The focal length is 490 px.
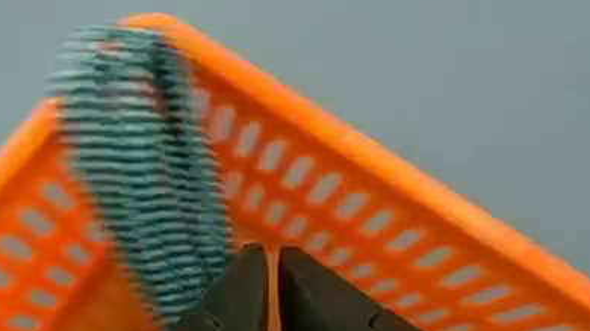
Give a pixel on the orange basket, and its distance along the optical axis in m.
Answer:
[422, 251], 0.115 m

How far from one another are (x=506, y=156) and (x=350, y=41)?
0.061 meters

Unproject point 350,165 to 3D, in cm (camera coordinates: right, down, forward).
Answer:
(1.1, 0.0, 10.4)

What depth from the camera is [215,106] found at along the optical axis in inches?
4.27

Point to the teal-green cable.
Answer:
[144, 162]

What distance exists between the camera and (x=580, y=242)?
0.507ft

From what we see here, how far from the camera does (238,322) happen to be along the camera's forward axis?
2.65 inches

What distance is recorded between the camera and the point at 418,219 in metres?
0.107

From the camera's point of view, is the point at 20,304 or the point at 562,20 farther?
the point at 562,20

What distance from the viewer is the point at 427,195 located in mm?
102

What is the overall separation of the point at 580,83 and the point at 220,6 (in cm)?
12.2

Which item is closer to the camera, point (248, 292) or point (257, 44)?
point (248, 292)

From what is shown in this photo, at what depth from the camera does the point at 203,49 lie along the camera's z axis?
9.9 cm

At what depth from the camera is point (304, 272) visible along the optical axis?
0.290 feet

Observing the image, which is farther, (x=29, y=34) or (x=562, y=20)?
(x=562, y=20)

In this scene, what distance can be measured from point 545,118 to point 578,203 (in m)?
0.028

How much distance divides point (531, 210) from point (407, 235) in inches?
2.45

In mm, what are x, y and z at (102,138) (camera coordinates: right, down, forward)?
(-37, -5, 89)

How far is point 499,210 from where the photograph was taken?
154mm
